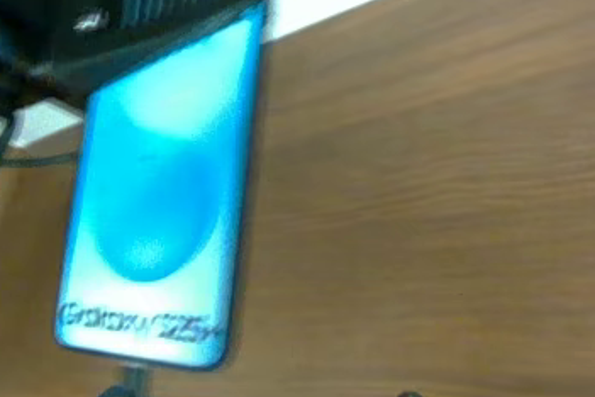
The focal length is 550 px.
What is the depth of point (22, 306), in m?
0.775
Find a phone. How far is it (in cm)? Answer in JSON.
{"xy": [146, 297], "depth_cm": 19.1}
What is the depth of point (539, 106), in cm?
40.2
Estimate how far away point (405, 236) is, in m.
0.430
